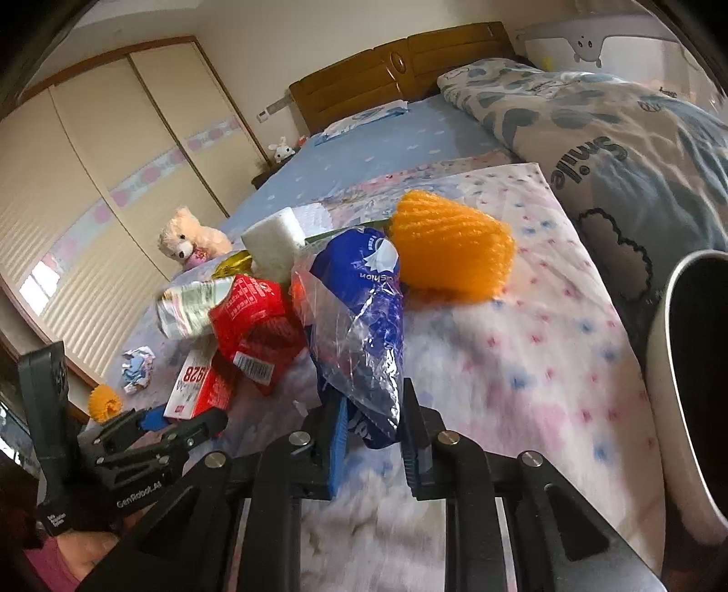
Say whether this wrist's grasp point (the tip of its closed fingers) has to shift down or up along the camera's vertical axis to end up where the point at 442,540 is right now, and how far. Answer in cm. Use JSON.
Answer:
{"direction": "down", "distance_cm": 6.4}

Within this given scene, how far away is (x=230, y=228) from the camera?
94.2 centimetres

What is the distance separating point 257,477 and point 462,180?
35.4cm

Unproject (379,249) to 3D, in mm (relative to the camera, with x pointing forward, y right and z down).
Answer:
(131, 4, -30)

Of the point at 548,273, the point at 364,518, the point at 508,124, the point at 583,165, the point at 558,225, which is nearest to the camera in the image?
the point at 364,518

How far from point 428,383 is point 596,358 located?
0.322 ft

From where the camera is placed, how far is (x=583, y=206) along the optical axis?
0.259 metres

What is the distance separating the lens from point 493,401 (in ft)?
0.419

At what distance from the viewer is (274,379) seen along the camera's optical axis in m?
0.197

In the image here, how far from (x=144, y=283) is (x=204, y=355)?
155.2cm

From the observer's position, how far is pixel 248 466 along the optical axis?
2.67 inches

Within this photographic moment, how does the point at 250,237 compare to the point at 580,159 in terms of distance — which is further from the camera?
the point at 580,159

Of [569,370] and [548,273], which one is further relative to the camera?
[548,273]

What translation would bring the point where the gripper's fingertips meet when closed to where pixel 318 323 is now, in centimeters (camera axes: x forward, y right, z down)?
(-1.3, -2.3, -3.2)

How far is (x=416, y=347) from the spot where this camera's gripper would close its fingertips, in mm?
54

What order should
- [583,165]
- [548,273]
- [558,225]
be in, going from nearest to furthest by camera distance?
[548,273] → [558,225] → [583,165]

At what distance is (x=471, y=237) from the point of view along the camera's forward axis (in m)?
0.150

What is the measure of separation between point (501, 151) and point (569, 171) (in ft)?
0.919

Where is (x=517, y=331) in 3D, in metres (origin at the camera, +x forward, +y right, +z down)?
(0.147, 0.086, 0.011)

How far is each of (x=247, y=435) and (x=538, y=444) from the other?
18.4 cm

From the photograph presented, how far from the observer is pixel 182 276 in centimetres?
55.7

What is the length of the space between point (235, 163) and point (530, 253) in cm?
249.8

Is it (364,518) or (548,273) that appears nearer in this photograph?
(364,518)

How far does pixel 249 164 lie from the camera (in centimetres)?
211.0

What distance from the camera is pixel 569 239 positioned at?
0.177 m

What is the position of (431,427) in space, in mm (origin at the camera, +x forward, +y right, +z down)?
(86, 20, 38)

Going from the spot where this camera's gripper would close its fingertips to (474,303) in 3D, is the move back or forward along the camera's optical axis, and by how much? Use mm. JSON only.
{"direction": "forward", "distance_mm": 45}
